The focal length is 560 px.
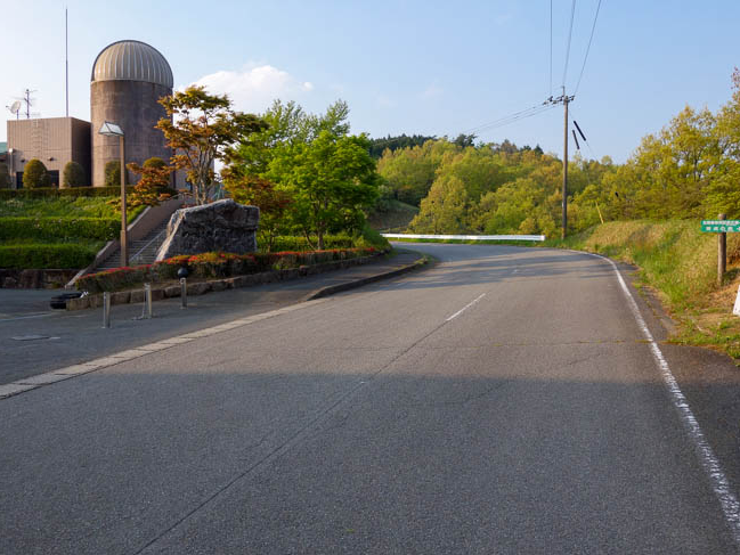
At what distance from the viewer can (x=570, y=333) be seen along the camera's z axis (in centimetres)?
882

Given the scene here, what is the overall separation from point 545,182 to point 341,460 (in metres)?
73.7

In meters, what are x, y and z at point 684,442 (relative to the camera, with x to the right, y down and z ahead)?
(2.38, 1.25, 4.22)

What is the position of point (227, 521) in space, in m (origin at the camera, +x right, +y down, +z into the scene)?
(-0.80, 1.37, 3.17)

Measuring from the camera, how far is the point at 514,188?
2746 inches

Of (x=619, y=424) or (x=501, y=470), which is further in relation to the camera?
(x=619, y=424)

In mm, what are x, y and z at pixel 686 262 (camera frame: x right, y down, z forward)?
(8310, -387, 14594)

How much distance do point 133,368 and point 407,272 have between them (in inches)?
683

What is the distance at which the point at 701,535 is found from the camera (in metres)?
2.95

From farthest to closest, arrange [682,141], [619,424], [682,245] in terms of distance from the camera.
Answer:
[682,141], [682,245], [619,424]

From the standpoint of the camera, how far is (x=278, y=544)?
2927 mm

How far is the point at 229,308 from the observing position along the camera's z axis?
45.6ft

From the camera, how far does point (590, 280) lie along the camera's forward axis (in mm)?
17268

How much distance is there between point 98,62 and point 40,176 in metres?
10.5

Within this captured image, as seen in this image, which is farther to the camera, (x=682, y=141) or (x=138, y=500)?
(x=682, y=141)

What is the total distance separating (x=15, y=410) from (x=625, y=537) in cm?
546

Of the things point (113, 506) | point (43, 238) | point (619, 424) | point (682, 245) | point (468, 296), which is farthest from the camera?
point (43, 238)

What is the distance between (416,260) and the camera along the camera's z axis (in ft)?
94.9

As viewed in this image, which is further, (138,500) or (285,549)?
(138,500)

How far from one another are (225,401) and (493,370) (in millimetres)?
3039

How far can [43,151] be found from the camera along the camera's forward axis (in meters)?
45.7

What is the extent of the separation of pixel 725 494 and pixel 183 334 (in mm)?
8683

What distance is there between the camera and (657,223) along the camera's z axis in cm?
2978
